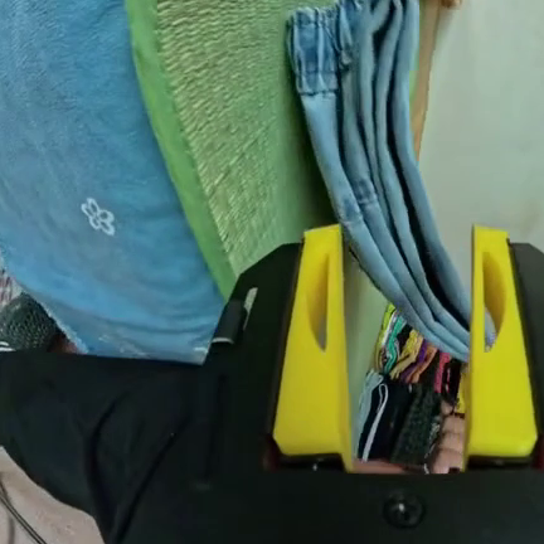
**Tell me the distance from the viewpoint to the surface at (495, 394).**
0.061 m

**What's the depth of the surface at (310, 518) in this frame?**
0.050 m

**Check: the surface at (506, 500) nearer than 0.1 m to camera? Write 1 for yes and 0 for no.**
1

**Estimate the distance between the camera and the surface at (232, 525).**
0.053 m

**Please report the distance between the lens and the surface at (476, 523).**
0.040 m

